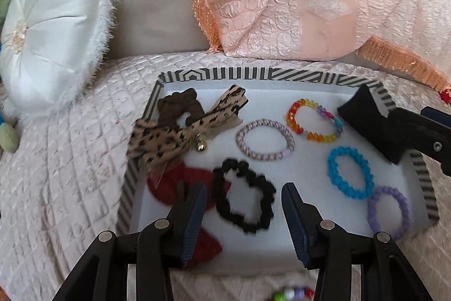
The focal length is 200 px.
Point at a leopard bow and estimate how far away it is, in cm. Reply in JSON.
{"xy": [182, 132], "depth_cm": 19.4}
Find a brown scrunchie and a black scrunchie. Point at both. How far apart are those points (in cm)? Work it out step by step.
Brown scrunchie: pixel (175, 106), depth: about 21.1 cm
Black scrunchie: pixel (243, 197), depth: about 18.1 cm
Gap across the image: about 12.0 cm
Depth gap = 21.1 - 18.1 = 3.0 cm
Straight-line distance = sqrt(gap across the image^2 + depth gap^2) = sqrt(12.0^2 + 3.0^2) = 12.4 cm
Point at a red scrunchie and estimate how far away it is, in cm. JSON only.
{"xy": [165, 189], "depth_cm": 16.9}
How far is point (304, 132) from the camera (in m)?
0.220
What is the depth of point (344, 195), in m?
0.182
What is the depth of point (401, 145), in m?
0.180
